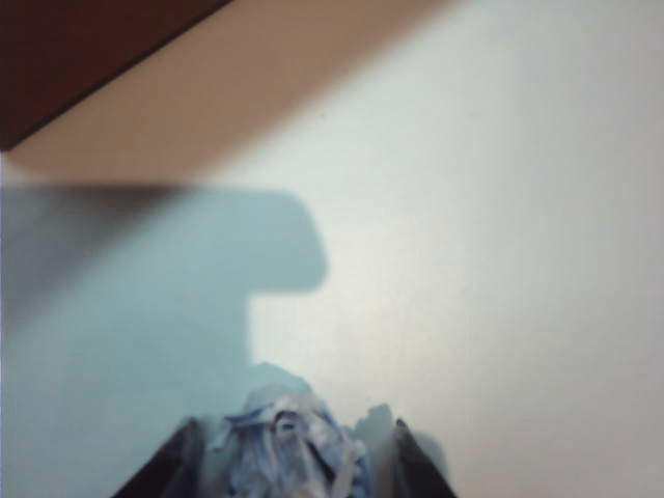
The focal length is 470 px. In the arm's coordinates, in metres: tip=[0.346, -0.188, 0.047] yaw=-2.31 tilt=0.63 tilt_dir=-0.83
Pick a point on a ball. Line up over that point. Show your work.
Ball: pixel (287, 446)
Where the gripper would land: (295, 426)
Gap right in the picture ≈ -0.002 m
Gap up in the picture ≈ -0.004 m
Picture right, in the arm's axes = (cos(yaw), sin(yaw)) = (cos(-2.31), sin(-2.31)) = (-0.674, -0.739)
Picture up, in the arm's axes = (-sin(yaw), cos(yaw)) = (0.739, -0.674)
Move = gap right × picture right + gap up × picture up = -0.002 × (-0.674, -0.739) + (-0.004) × (0.739, -0.674) = (-0.002, 0.004) m
New position = tip + move = (0.346, -0.188) + (-0.002, 0.004) = (0.344, -0.184) m
Length of the move = √((-0.002)² + 0.004²) = 0.004 m
Lined up before moving (within 0.02 m)? 0.004 < 0.02, so yes
